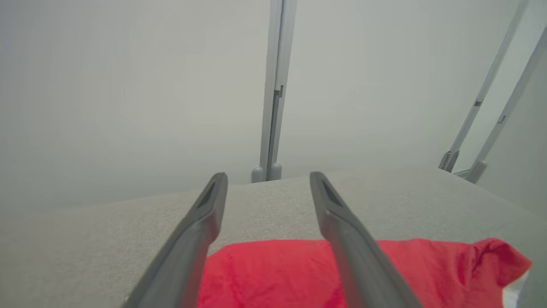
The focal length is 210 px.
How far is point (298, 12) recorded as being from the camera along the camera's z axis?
540mm

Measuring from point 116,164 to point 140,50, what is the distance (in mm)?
291

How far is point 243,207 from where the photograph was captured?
1.083 feet

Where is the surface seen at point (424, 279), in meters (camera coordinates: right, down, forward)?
(0.128, 0.100, 0.175)

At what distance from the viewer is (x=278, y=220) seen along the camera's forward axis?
30.4cm

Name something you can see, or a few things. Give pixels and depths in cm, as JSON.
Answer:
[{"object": "red garment", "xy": [274, 274], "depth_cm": 18.2}]

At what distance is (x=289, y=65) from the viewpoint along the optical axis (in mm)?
597

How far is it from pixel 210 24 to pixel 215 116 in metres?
0.22

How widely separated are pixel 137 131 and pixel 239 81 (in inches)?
11.41

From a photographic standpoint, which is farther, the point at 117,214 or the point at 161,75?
the point at 161,75

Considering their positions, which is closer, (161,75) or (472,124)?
(161,75)

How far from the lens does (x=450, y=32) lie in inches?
28.58

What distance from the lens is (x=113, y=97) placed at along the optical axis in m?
0.47

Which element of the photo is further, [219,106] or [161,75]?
[219,106]

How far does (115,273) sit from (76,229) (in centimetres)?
11.0

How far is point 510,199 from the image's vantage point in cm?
86.1

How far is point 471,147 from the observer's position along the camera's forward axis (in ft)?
3.58

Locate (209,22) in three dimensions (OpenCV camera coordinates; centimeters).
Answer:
(-14.9, -32.1, 47.5)
